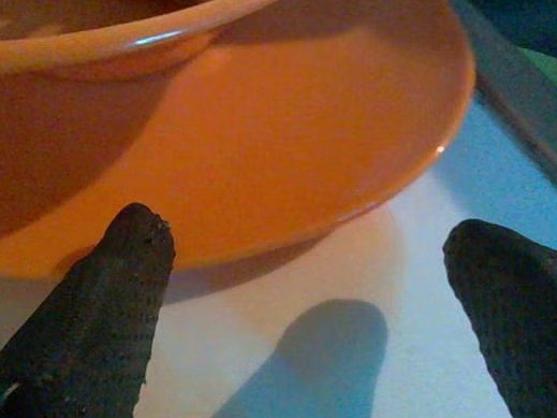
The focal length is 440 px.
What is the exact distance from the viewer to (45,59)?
69mm

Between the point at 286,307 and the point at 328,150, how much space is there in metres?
0.048

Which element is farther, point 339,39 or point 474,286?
point 339,39

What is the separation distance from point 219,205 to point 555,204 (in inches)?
4.46

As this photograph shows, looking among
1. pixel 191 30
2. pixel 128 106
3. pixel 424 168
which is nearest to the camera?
pixel 191 30

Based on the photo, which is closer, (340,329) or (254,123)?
(340,329)

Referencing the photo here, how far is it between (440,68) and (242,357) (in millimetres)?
108

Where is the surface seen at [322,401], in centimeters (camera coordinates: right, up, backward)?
(1.1, -4.9, -11.1)

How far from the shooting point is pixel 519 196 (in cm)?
14.8

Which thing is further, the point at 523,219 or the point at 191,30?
the point at 523,219

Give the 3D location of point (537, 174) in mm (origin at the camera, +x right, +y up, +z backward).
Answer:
(90, 12, -153)

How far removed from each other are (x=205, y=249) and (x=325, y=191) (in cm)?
3.7

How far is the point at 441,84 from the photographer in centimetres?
13.6

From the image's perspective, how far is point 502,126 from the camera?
162 millimetres

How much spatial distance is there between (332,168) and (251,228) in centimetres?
3.2

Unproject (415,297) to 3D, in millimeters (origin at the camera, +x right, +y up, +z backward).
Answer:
(40, -25, -126)

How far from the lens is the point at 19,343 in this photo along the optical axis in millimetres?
60

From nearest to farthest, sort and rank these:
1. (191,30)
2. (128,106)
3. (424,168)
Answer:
(191,30) → (424,168) → (128,106)

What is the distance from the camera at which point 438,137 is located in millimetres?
120

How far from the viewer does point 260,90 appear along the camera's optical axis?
0.151 meters

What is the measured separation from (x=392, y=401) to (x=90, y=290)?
0.082 meters

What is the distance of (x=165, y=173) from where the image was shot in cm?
12.6

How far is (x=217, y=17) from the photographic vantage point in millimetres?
81
